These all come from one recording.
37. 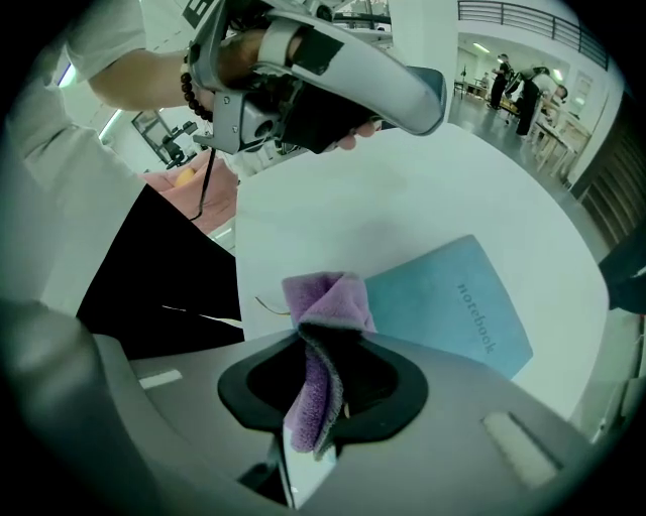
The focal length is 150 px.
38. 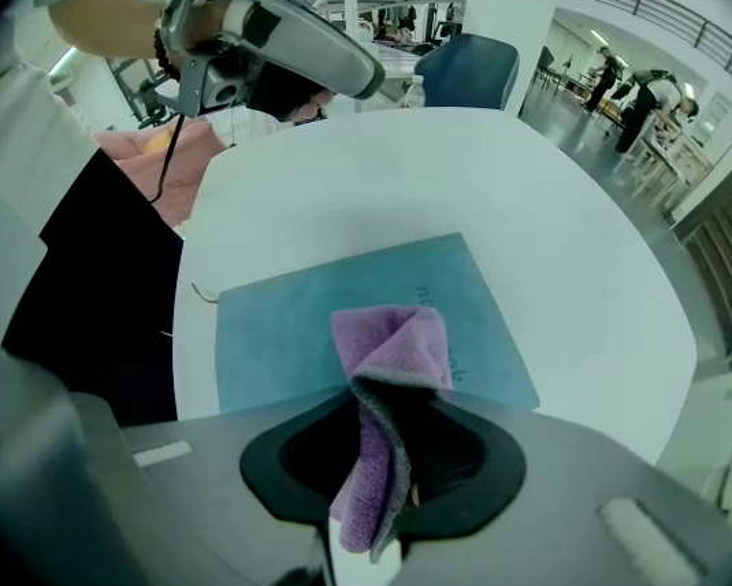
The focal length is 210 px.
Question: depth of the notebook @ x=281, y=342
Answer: 14.5 centimeters

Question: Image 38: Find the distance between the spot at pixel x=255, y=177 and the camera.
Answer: 23.7 centimeters

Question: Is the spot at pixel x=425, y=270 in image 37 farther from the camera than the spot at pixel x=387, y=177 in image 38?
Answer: no

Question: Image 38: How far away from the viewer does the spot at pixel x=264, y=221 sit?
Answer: 20.0 centimeters

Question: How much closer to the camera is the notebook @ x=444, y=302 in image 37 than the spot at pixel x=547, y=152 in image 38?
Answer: 12.6 centimeters

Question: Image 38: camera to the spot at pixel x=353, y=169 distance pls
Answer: 22.6 centimeters

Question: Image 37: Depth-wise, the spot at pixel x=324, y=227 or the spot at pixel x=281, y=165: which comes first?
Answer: the spot at pixel x=324, y=227

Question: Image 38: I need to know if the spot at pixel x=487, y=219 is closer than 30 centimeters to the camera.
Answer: yes

